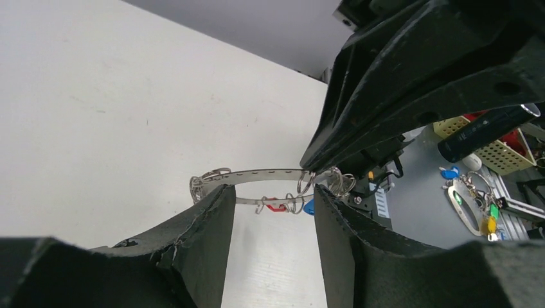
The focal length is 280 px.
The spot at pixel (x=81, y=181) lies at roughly 14.4 inches from the camera.
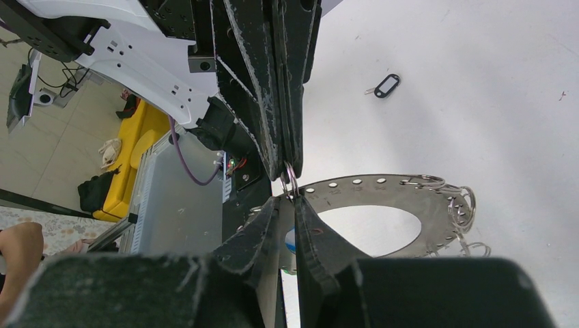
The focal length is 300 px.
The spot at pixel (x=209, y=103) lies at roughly 23.3 inches from the camera.
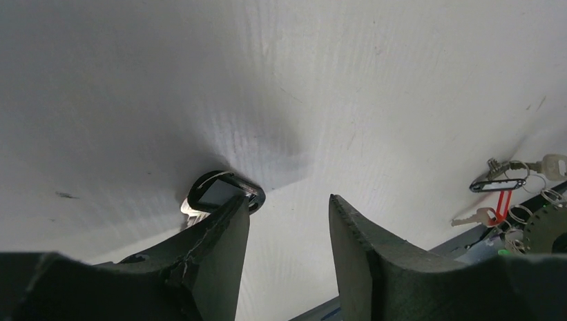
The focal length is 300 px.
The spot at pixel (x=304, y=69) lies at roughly 4.6 inches from the camera.
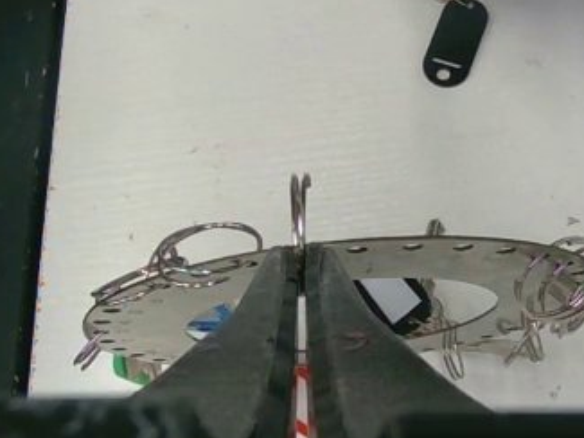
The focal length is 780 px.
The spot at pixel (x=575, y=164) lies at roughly 13.1 inches from the camera.
